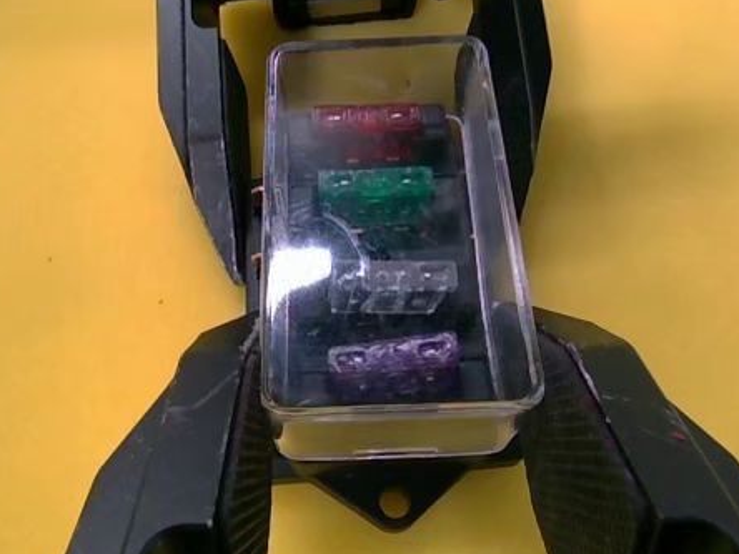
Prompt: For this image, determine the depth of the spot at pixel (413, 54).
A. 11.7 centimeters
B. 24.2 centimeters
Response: A.

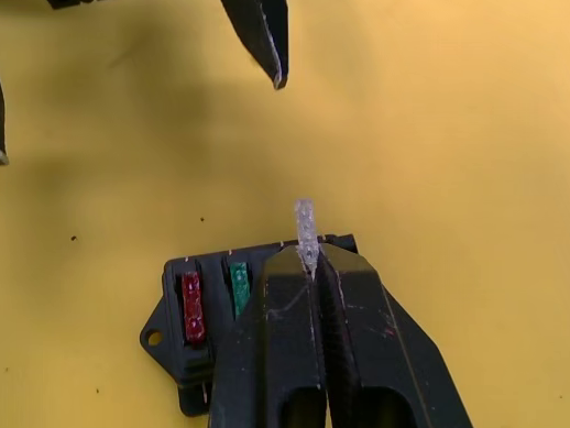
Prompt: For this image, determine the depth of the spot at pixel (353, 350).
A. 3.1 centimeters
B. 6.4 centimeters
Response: B.

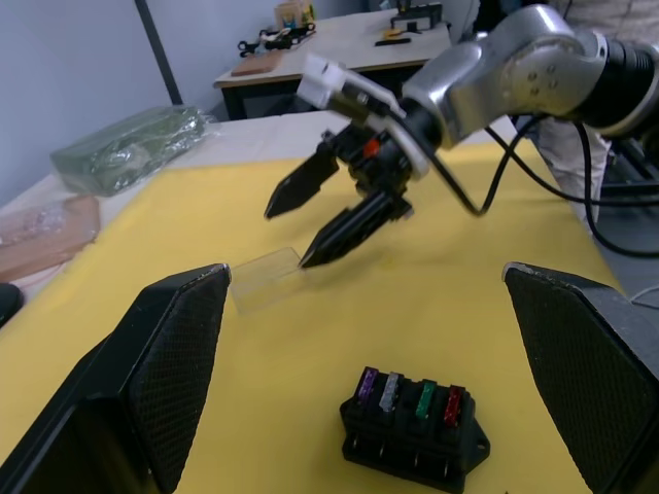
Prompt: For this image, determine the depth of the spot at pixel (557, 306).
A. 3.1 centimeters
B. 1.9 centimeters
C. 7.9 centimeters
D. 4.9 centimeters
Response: C.

